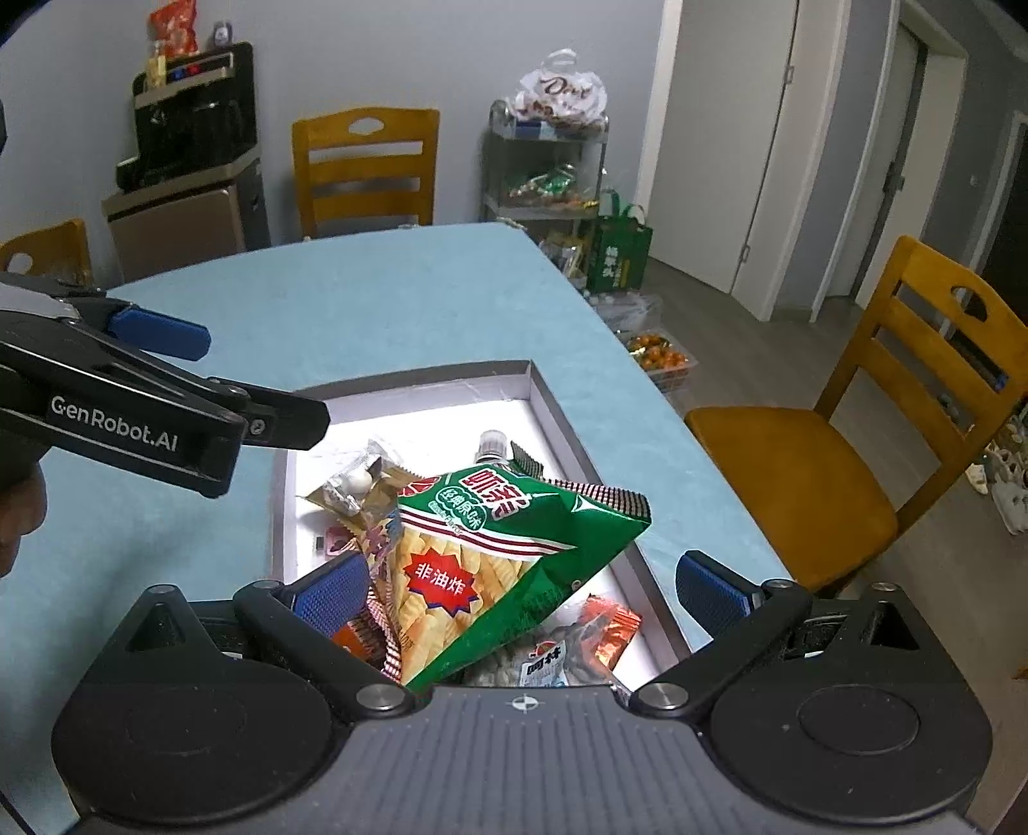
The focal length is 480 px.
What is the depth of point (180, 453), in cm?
8.7
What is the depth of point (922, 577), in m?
1.078
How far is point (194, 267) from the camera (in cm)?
56.5
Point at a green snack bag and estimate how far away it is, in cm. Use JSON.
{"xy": [494, 546], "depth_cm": 18.4}
